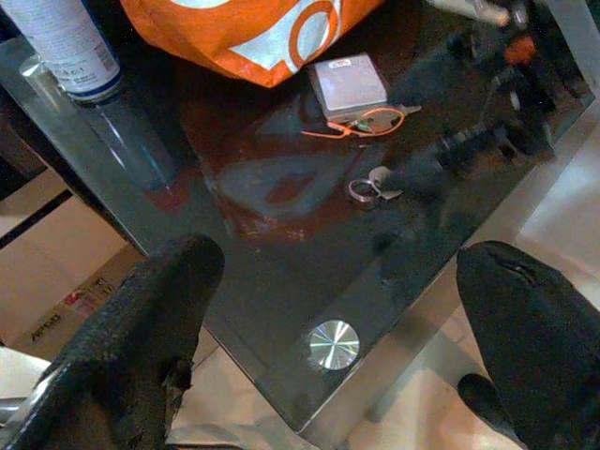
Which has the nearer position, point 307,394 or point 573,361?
point 573,361

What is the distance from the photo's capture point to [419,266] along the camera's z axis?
25.2 centimetres

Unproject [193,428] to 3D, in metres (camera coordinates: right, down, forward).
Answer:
(-0.221, 0.412, 0.786)

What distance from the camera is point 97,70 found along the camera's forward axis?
367 millimetres

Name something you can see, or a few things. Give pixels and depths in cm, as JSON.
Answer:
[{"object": "metal keys", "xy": [373, 183], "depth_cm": 28.5}]

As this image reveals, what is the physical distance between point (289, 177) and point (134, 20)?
196 millimetres

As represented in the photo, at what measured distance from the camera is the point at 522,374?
0.242 ft

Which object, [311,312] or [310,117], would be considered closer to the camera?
[311,312]

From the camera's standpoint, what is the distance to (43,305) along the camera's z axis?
69.8 centimetres

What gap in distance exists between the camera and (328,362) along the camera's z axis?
0.229 m

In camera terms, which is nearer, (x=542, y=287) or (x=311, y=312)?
(x=542, y=287)

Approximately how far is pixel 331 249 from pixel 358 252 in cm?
1.9

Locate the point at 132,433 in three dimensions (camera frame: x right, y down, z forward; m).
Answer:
(-0.028, 0.034, 0.063)

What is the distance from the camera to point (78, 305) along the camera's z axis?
0.750 m

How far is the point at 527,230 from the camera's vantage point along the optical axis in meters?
0.822

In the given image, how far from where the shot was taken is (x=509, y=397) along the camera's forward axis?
77 millimetres

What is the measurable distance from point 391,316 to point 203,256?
174mm

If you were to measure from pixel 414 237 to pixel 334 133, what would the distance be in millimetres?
113
